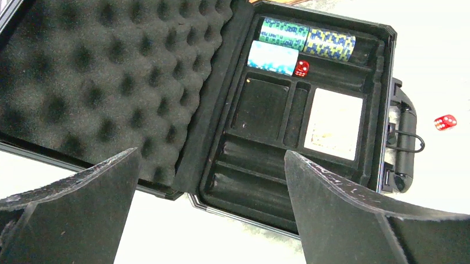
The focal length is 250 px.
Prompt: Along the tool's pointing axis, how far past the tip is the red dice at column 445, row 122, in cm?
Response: 14.4 centimetres

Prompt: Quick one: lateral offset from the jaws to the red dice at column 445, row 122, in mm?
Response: Right: 315 millimetres

